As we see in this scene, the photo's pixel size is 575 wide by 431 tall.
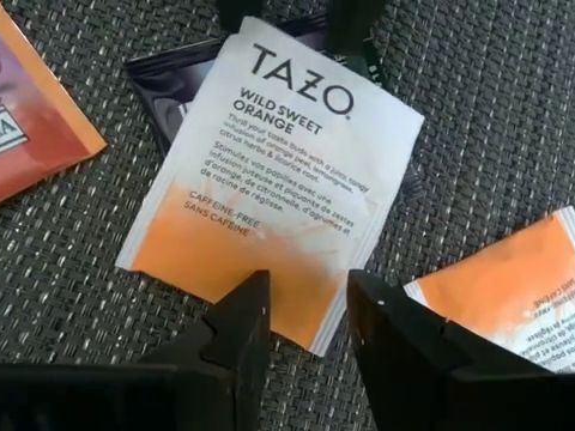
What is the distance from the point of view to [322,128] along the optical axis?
12.0 centimetres

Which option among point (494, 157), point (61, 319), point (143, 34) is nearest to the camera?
point (61, 319)

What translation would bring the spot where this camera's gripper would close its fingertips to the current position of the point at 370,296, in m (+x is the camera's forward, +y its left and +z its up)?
(-0.023, -0.016, 0.002)

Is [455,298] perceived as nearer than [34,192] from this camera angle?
No

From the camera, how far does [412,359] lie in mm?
67

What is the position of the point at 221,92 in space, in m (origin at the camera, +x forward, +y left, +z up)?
(0.117, 0.020, 0.037)

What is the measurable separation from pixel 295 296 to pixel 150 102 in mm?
72

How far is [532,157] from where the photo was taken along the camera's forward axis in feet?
0.49

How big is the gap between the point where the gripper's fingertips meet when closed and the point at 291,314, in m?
0.009

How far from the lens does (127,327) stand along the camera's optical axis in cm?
10.3

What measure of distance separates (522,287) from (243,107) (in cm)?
11.0

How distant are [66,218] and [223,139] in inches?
1.96

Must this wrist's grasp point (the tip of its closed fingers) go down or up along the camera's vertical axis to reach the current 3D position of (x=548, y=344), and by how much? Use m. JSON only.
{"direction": "down", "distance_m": 0.023}

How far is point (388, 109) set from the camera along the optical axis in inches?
5.03

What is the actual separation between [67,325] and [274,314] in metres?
0.06

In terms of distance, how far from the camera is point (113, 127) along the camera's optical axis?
0.368 feet

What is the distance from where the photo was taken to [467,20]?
0.501 ft

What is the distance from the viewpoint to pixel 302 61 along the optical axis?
0.12 metres

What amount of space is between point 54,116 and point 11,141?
1.3 centimetres

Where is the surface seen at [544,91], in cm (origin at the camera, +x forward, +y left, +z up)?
(15.5, -9.8, 4.8)

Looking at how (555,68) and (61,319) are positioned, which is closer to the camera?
(61,319)

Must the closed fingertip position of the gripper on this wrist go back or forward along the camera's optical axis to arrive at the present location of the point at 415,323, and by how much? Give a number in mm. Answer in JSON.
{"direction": "back", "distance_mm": 37}

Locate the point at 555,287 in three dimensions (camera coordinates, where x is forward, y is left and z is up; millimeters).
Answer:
(137, -91, -25)

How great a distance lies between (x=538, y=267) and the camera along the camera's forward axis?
0.450ft

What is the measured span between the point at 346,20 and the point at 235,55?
44mm

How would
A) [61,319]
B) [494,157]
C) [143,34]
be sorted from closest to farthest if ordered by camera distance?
[61,319]
[143,34]
[494,157]
